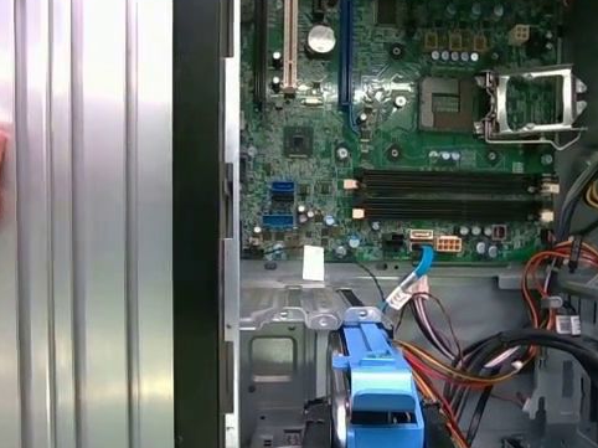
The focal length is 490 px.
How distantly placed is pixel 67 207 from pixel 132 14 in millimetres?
154

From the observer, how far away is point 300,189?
1.196 feet

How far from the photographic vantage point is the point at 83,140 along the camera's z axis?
38.5cm

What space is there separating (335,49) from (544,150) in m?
0.177

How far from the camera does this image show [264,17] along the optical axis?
0.363 meters

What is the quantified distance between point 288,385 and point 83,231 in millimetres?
197

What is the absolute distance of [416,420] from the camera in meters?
0.135

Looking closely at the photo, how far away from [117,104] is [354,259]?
0.214 meters

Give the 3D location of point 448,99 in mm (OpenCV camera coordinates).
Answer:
(113, -93, 367)

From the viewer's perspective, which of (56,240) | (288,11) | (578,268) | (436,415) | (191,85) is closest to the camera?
(436,415)

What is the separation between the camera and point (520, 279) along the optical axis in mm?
370

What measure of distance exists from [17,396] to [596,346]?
1.384 feet

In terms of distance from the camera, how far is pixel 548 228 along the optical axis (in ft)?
1.192

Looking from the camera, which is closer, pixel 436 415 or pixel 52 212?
pixel 436 415

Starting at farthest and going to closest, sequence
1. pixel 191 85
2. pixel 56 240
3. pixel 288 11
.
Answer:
1. pixel 56 240
2. pixel 288 11
3. pixel 191 85

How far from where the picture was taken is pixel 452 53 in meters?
0.365

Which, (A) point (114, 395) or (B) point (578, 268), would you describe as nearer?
(B) point (578, 268)

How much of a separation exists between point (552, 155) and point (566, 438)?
8.41 inches

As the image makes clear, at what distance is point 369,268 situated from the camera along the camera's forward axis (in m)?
0.369

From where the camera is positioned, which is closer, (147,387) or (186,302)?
(186,302)

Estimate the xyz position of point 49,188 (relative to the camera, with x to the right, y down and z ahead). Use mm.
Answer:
(-189, -27, 384)

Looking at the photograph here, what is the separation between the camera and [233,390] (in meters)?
0.214

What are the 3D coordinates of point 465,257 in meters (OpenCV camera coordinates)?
(0.128, 0.026, 0.368)
